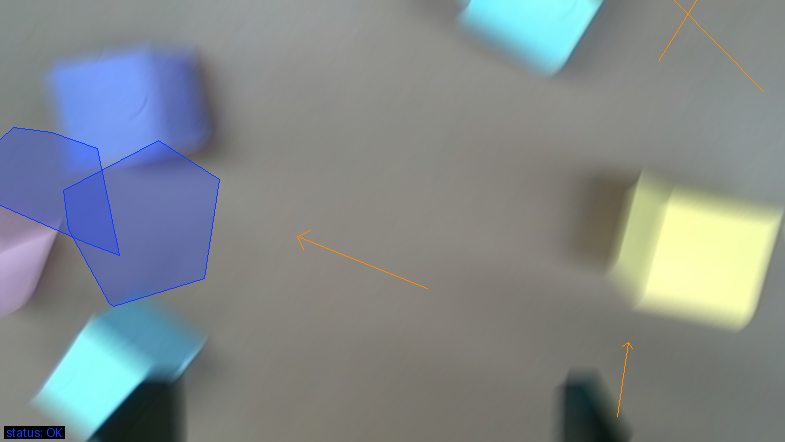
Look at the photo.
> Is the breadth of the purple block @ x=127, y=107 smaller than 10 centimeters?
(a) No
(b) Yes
(b)
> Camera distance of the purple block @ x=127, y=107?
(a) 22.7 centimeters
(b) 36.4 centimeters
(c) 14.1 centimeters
(b)
